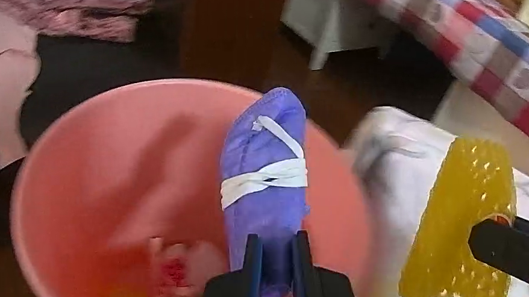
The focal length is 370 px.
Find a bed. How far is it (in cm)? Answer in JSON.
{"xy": [408, 135], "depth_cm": 36.3}
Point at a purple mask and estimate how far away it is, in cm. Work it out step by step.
Position in the image: (264, 177)
Edges: (220, 201), (306, 198)
Apparent size = sqrt((306 - 220)^2 + (201 - 198)^2) = 86 px
Physical size: about 3.5 cm
Distance = focal length * physical size / apparent size = 370 * 3.5 / 86 = 15.1 cm
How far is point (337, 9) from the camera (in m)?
1.241
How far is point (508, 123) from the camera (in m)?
0.862
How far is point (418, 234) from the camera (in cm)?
14.5
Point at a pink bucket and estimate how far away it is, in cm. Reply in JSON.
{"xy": [53, 177], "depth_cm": 21.9}
